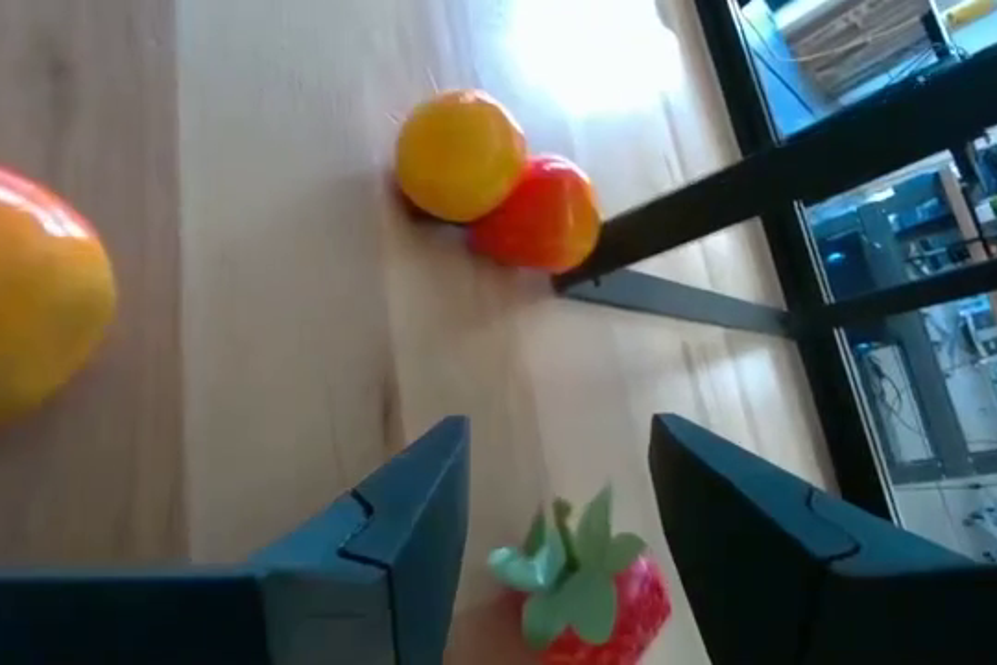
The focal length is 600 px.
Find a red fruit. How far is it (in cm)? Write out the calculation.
Location: (536, 233)
Endpoints: (508, 265), (585, 176)
Size in pixels = √((585 − 508)² + (265 − 176)²) = 118 px
Physical size ≈ 3.1 cm
Distance = focal length × physical size ÷ size in pixels = 600 × 3.1 ÷ 118 = 15.8 cm
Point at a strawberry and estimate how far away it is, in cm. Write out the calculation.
Location: (586, 579)
Endpoints: (523, 623), (643, 554)
Size in pixels = √((643 − 523)² + (623 − 554)²) = 138 px
Physical size ≈ 3.0 cm
Distance = focal length × physical size ÷ size in pixels = 600 × 3.0 ÷ 138 = 13.0 cm
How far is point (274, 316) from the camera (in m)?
0.116
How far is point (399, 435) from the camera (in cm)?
12.9
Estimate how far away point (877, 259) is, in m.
2.376
